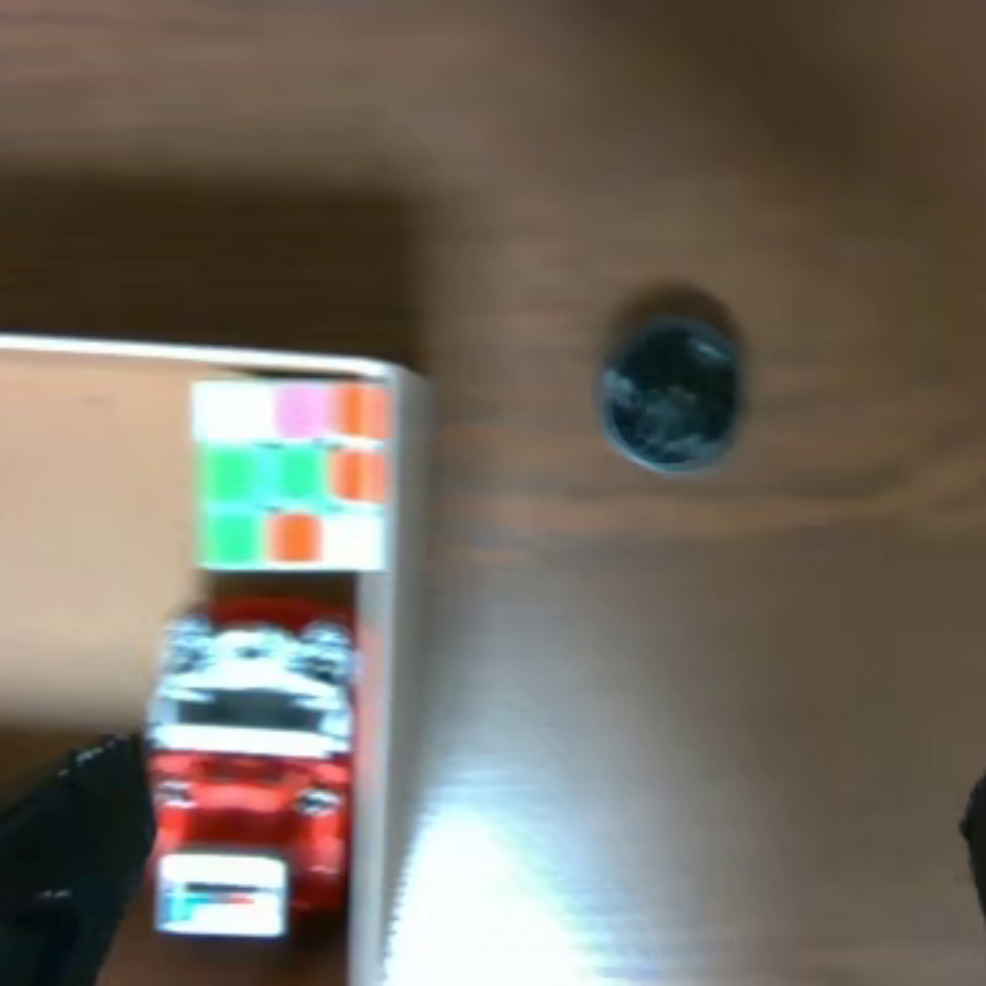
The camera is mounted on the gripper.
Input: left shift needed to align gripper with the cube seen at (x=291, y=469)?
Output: yes
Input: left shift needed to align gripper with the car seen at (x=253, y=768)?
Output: yes
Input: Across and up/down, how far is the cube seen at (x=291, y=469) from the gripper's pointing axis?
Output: You'd move 3.0 in left and 1.3 in down.
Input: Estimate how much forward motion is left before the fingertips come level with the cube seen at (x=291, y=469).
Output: 6.6 in along the approach axis.
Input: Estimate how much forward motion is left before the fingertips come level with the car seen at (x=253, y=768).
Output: Still 5.2 in.
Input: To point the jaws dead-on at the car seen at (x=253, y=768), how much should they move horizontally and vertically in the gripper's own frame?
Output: The gripper should go 3.5 in left and 4.4 in down.
